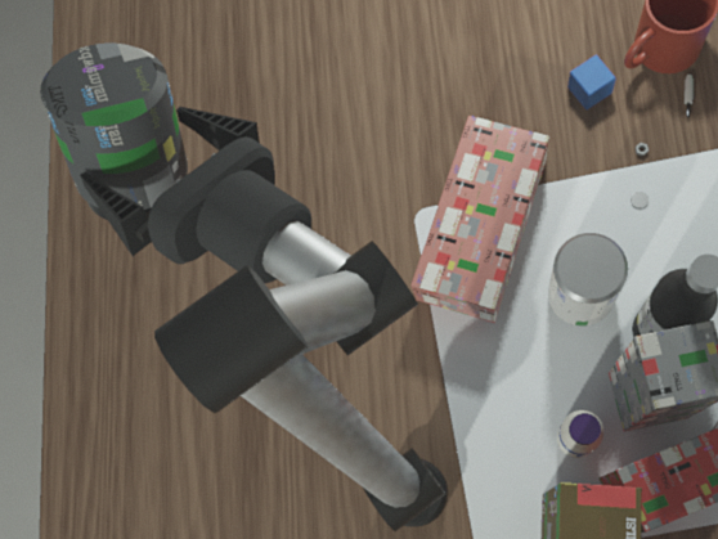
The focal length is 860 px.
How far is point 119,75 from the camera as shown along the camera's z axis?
0.633 m

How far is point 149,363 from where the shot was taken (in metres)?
1.003

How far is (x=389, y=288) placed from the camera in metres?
0.555

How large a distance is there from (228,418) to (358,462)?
1.217 feet

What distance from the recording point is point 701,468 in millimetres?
732

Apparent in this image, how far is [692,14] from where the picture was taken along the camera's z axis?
99.6cm

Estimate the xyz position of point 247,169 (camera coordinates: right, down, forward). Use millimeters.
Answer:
(-79, -71, 625)

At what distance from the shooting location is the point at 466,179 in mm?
936

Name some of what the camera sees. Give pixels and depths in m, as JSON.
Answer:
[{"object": "jar", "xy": [116, 121], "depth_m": 0.611}, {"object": "bottle", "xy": [579, 434], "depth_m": 0.806}, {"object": "box", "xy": [669, 376], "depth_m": 0.717}]

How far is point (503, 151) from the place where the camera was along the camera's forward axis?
0.938 m

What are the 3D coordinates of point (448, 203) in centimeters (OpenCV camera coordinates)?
(9.7, -7.1, 93.1)

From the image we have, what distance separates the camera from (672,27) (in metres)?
1.013
